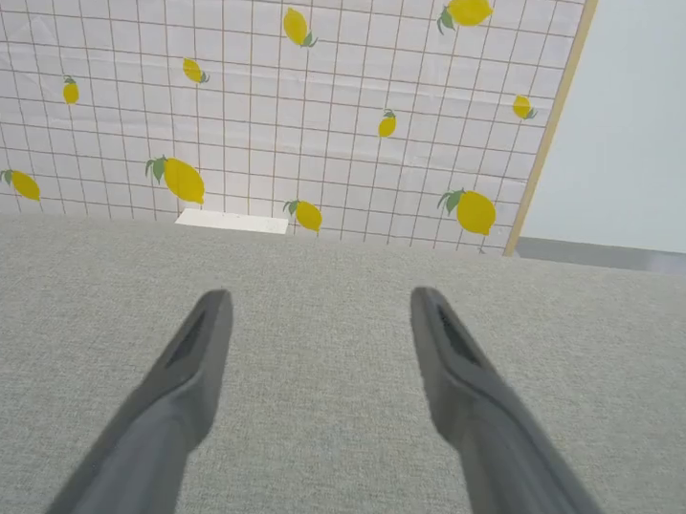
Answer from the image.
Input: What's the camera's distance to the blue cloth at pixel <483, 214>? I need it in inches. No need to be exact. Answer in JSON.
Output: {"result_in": null}
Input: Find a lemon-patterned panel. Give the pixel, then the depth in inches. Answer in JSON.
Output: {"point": [230, 87], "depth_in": 32}
